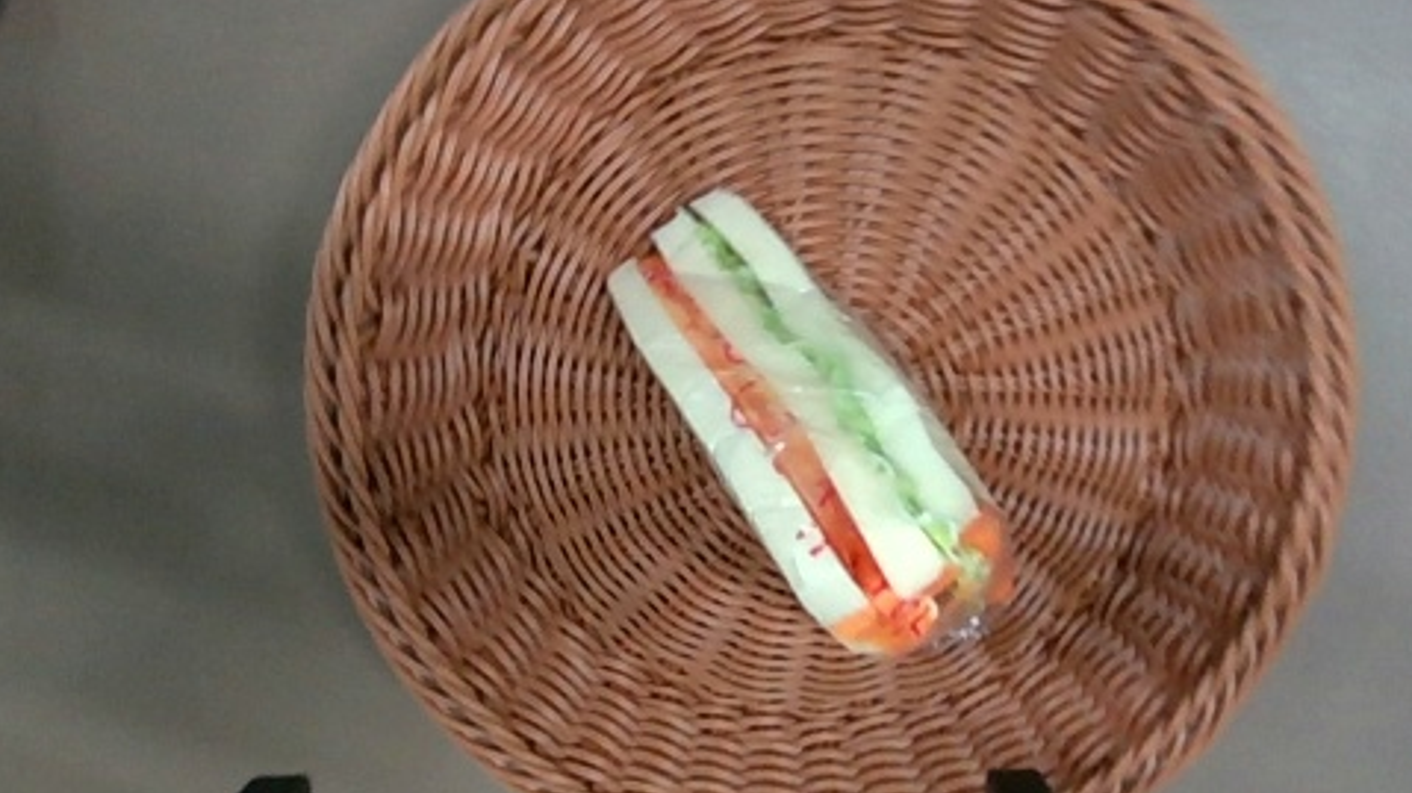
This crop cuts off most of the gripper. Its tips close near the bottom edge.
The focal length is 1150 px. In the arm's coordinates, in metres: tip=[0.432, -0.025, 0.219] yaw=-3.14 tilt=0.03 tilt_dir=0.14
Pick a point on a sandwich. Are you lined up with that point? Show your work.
Sandwich: pixel (818, 446)
Where the gripper would land: (756, 556)
Error right in the picture ≈ 0.014 m
Error up in the picture ≈ 0.025 m
Picture right, in the arm's axes = (cos(yaw), sin(yaw)) = (cos(-3.14), sin(-3.14)) = (-1.000, -0.002)
Picture up, in the arm's axes = (-sin(yaw), cos(yaw)) = (0.002, -1.000)
Move = error right × picture right + error up × picture up = 0.014 × (-1.000, -0.002) + 0.025 × (0.002, -1.000) = (-0.014, -0.025) m
Target = tip + move = (0.432, -0.025) + (-0.014, -0.025) = (0.418, -0.050) m
Length of the move = √((-0.014)² + (-0.025)²) = 0.029 m
Lined up (within 0.02 m)? 0.029 ≥ 0.02, so no
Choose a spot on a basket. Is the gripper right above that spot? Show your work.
Basket: pixel (493, 570)
Where the gripper would land: (756, 556)
Error right in the picture ≈ -0.090 m
Error up in the picture ≈ -0.032 m
Picture right, in the arm's axes = (cos(yaw), sin(yaw)) = (cos(-3.14), sin(-3.14)) = (-1.000, -0.002)
Picture up, in the arm's axes = (-sin(yaw), cos(yaw)) = (0.002, -1.000)
Move = error right × picture right + error up × picture up = -0.090 × (-1.000, -0.002) + (-0.032) × (0.002, -1.000) = (0.090, 0.032) m
Target = tip + move = (0.432, -0.025) + (0.090, 0.032) = (0.522, 0.007) m
Length of the move = √(0.090² + 0.032²) = 0.096 m
Lined up (within 0.02 m)? 0.096 ≥ 0.02, so no
